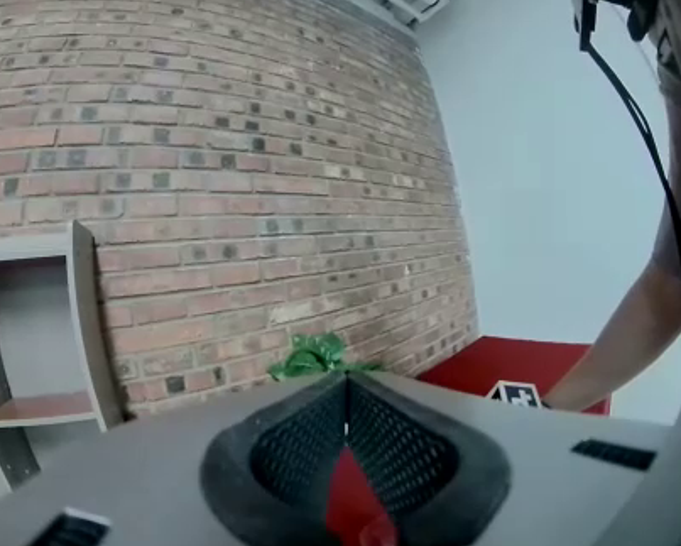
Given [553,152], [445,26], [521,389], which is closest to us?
[521,389]

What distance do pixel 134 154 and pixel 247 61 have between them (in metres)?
0.464

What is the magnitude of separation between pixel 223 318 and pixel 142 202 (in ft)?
1.093

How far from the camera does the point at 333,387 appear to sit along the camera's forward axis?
105 mm

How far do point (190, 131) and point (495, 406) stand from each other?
0.750 metres

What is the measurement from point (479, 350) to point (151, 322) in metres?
1.211

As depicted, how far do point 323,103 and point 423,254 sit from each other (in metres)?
0.704

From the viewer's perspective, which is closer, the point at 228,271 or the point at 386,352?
the point at 228,271

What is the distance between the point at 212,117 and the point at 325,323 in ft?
2.175

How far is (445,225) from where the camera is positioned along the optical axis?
115.0 cm

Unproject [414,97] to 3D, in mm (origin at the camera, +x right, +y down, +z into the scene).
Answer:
(393, -906, 1111)

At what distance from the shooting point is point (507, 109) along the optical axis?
3.148ft

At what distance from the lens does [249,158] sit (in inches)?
24.64

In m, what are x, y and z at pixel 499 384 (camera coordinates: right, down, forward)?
(0.250, 0.182, 0.356)

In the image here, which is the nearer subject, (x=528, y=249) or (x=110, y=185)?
(x=110, y=185)

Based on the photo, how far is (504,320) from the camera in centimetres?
115.1

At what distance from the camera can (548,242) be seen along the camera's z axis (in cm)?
93.9

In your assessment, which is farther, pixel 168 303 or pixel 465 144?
pixel 465 144

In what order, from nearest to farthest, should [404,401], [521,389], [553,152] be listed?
[404,401], [521,389], [553,152]

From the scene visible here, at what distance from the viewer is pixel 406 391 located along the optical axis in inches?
3.72

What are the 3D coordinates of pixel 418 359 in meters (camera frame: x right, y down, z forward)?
(0.306, 0.345, 0.975)

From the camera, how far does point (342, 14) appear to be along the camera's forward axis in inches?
34.10

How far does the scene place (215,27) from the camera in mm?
546
